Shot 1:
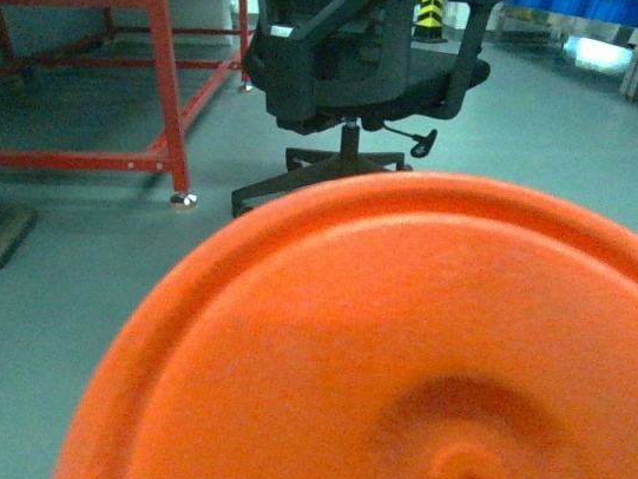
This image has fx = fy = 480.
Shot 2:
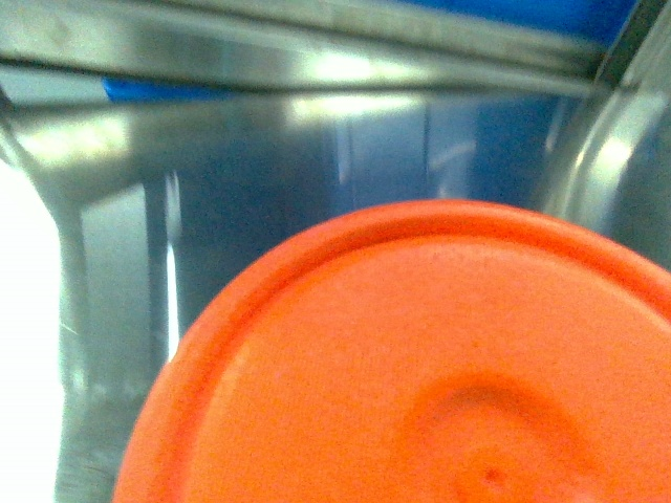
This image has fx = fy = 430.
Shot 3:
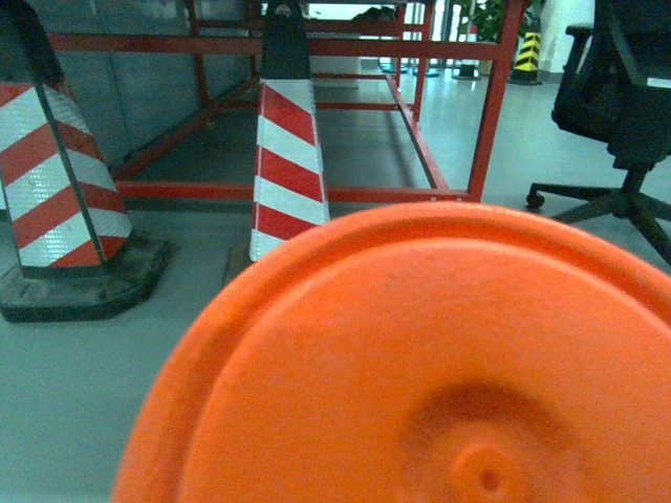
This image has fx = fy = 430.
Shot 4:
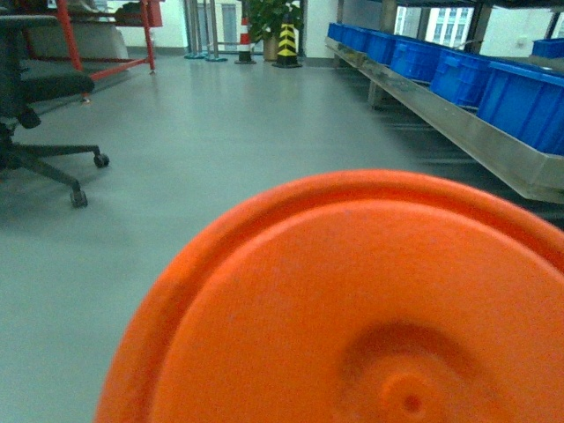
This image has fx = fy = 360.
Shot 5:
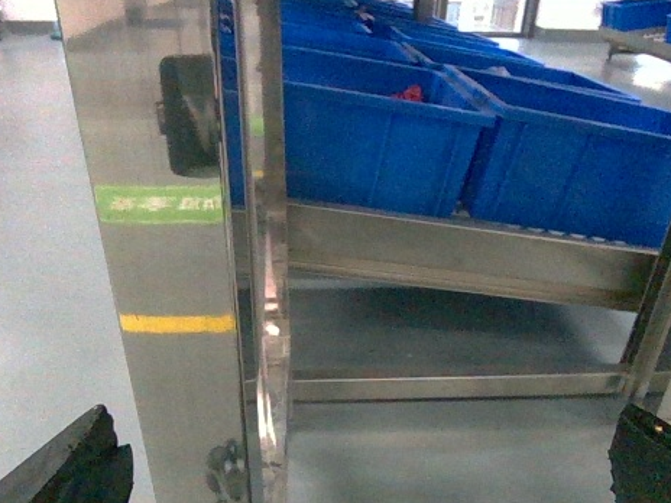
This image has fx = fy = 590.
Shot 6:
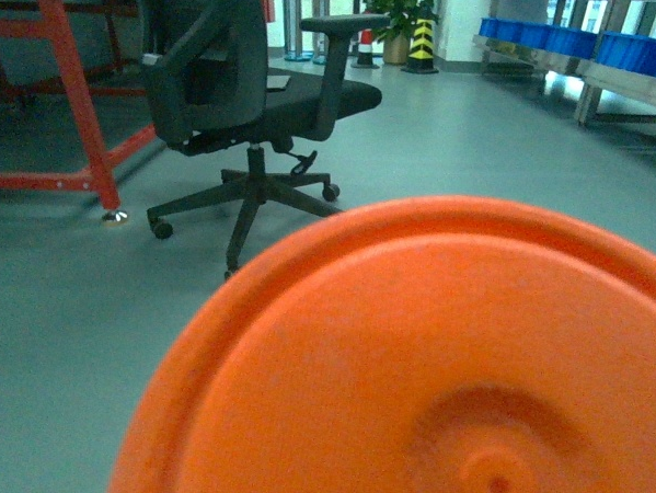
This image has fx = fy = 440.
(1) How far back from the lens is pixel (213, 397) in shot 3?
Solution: About 8.3 cm.
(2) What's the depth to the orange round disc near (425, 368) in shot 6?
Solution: About 8.7 cm.
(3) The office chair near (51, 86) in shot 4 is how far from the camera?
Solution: About 117.2 cm.
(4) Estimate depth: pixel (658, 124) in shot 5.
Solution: About 117.6 cm.
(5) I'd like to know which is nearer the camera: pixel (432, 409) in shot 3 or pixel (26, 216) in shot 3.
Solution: Pixel (432, 409) in shot 3.
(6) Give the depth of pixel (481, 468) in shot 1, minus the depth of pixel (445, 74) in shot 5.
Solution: -98.9 cm.
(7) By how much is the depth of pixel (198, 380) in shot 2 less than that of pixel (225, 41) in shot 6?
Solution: 89.6 cm.
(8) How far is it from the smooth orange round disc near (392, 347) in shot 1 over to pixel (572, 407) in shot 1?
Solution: About 3.2 cm.
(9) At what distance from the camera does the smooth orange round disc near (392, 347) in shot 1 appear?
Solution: About 8.5 cm.
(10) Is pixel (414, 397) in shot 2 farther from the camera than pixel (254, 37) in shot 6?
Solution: Nope.
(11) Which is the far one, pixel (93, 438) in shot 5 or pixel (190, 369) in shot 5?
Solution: Pixel (190, 369) in shot 5.
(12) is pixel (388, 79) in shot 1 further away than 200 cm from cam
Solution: Nope.
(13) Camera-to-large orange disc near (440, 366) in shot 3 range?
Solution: About 8.1 cm.
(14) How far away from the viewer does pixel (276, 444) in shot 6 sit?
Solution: About 8.5 cm.
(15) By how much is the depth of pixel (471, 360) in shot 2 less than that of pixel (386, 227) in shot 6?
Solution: 3.6 cm.
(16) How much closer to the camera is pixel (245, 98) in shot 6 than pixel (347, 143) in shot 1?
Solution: 32.3 cm.
